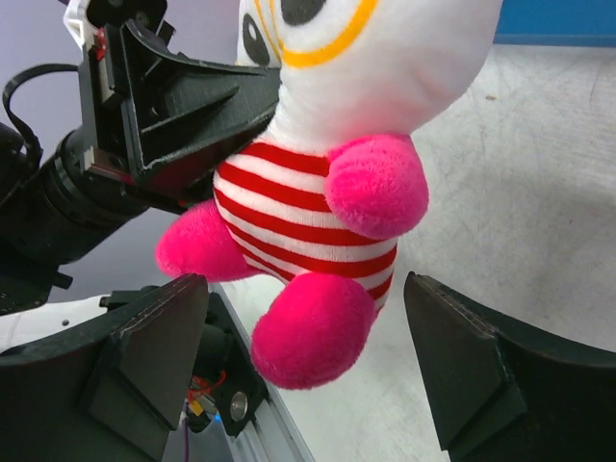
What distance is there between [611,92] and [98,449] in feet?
1.120

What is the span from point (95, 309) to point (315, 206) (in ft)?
1.137

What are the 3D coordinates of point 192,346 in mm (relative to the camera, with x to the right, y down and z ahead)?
(-40, 41, 131)

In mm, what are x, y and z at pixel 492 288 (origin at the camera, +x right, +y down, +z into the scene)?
(133, 42, 268)

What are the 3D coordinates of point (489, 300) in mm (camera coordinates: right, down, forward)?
(130, 50, 266)

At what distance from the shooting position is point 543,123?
28.6 centimetres

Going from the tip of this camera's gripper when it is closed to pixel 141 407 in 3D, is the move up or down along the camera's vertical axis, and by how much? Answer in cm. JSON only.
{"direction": "down", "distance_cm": 2.5}

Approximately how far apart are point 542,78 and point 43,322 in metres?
0.497

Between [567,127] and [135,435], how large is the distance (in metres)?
0.319

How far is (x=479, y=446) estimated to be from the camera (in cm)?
8.6

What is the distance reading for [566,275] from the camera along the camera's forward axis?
0.777ft

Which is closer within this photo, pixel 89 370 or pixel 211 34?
pixel 89 370

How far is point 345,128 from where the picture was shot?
0.385 feet

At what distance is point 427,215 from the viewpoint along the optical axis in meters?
0.333

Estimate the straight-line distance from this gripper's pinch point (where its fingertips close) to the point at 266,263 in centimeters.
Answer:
1.4

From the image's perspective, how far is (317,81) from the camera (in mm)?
111

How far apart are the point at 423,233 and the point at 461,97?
0.138m

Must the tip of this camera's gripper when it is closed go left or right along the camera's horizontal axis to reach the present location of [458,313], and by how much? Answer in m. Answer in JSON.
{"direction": "right", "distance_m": 0.043}

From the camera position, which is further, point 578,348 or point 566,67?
point 566,67

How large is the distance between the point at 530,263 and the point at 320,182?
20.0cm

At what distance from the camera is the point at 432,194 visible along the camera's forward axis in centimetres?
33.8

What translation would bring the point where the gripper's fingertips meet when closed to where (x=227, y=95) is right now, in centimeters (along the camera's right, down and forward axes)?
(-3.1, -7.6, 1.3)

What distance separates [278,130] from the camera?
135 mm

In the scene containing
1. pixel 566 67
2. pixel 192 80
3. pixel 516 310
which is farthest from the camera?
pixel 566 67

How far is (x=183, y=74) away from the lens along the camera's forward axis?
0.182 meters

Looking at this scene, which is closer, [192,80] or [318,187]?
[318,187]

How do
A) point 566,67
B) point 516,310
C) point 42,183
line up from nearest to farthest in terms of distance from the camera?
point 42,183
point 516,310
point 566,67
